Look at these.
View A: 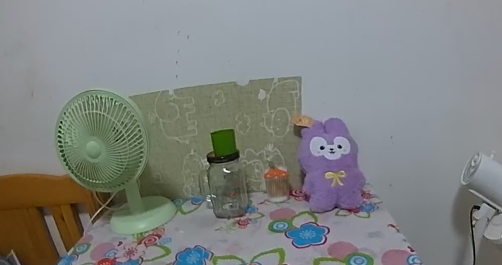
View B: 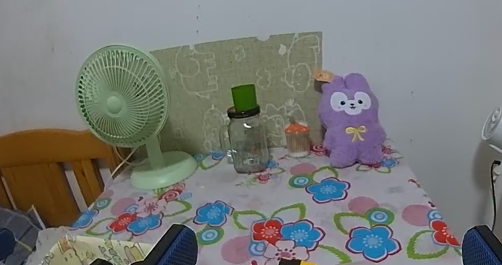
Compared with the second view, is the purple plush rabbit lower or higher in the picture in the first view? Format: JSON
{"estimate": "lower"}
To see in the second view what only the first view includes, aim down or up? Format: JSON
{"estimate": "up"}
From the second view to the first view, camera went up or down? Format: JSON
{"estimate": "up"}
